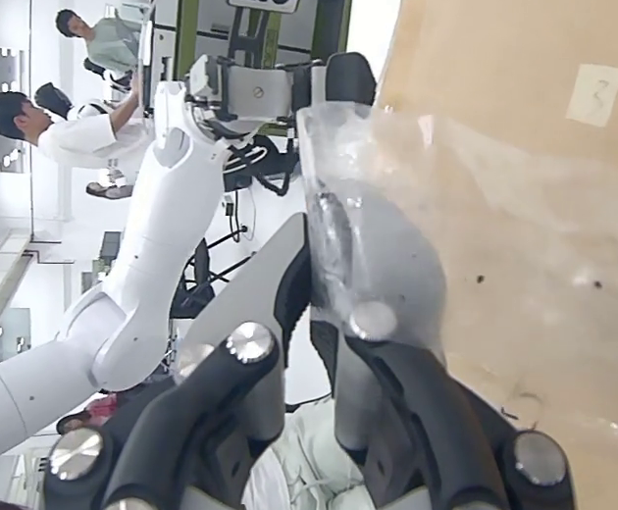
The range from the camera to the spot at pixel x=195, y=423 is 7.4 cm.
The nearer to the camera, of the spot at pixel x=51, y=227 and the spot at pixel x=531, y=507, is the spot at pixel x=531, y=507.
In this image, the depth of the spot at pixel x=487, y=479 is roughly 6.4 cm.
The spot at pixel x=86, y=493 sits 6.7 cm from the camera.
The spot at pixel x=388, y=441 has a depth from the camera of 8.3 cm.
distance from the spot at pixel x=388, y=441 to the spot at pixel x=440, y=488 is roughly 2.0 cm
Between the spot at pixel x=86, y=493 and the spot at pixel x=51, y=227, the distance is 716.5 cm.
